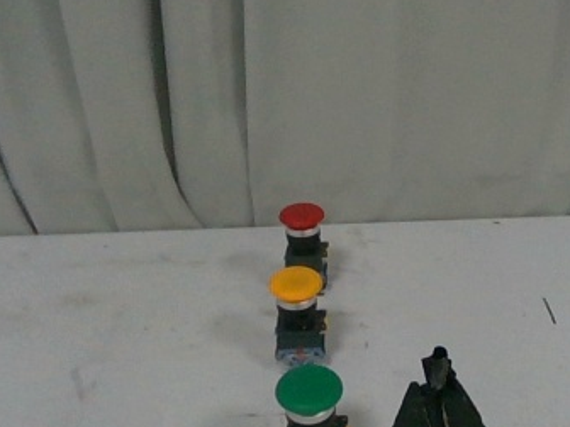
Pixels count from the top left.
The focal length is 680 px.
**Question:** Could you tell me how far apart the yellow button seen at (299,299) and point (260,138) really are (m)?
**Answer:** 0.222 m

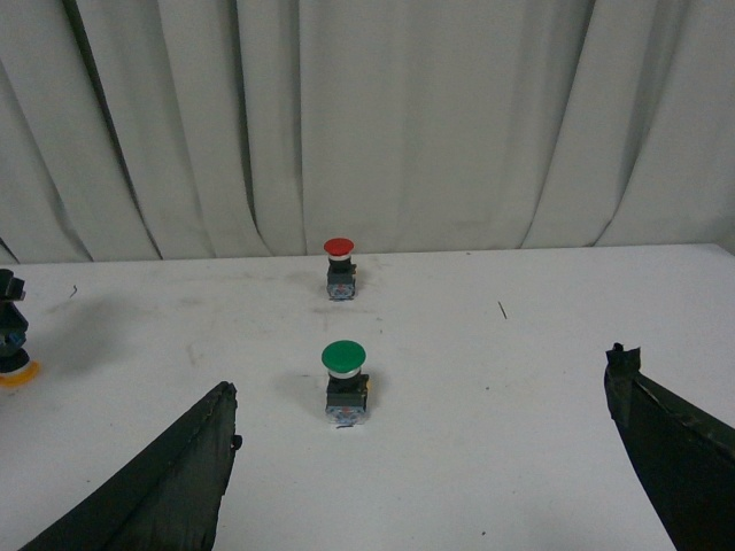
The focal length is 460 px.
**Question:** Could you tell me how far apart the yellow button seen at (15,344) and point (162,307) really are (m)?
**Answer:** 0.171 m

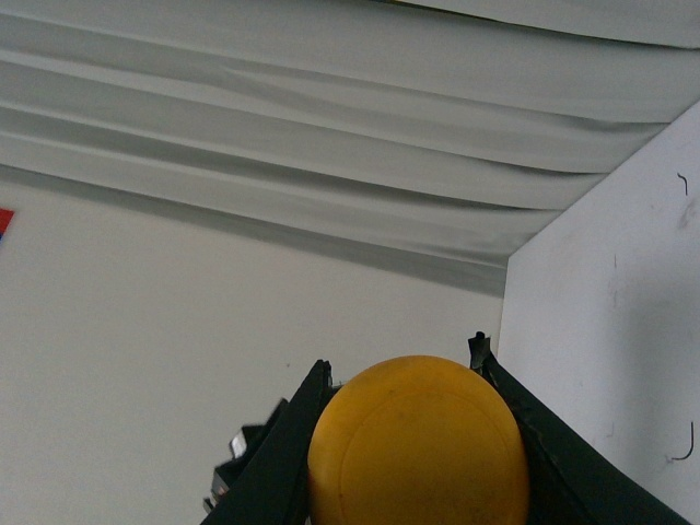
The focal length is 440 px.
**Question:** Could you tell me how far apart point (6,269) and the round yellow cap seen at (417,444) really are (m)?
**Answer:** 1.094 m

